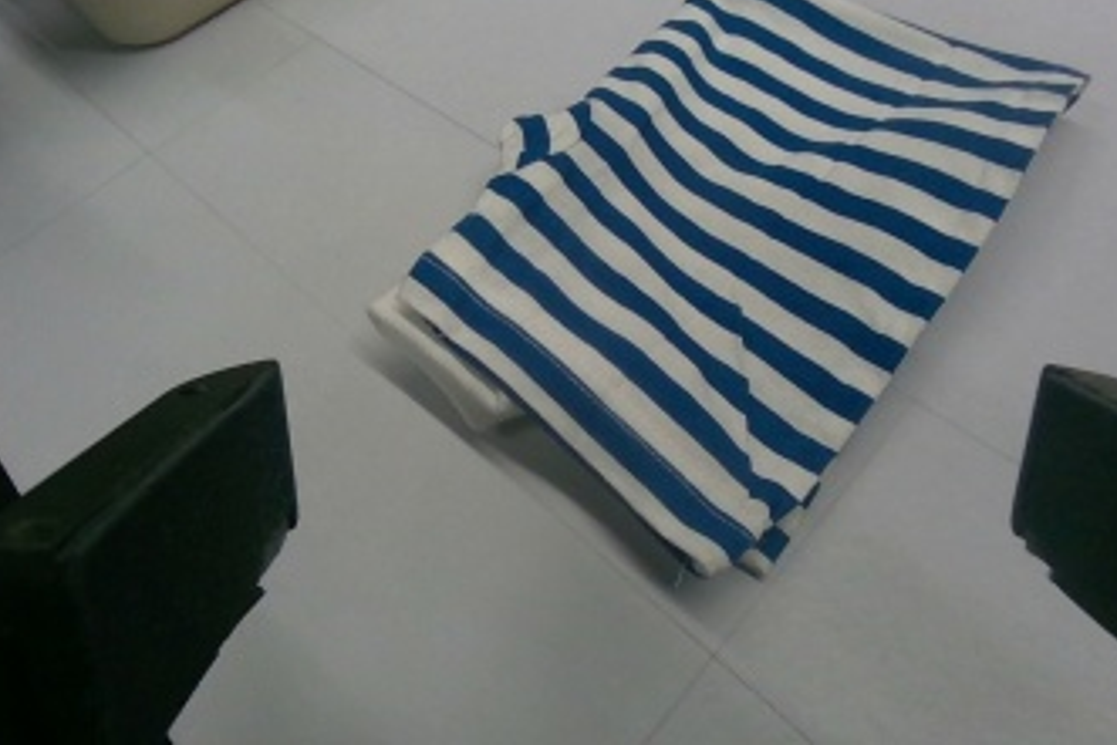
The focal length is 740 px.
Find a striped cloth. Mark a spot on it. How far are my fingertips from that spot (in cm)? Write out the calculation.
Where the fingertips would meet: at (640, 382), depth ≈ 11.2 cm
Striped cloth: at (747, 254), depth ≈ 22.8 cm
Ahead = object depth - fingertip depth = 22.8 - 11.2 = 11.6 cm
Right of the fingertips ≈ 4.2 cm
Down from the fingertips ≈ -3.3 cm
Straight-line distance = √(ahead² + right² + down²) = √(11.6² + 4.2² + (-3.3)²) = 12.8 cm
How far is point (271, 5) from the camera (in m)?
0.361
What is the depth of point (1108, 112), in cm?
25.7
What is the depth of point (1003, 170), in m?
0.213
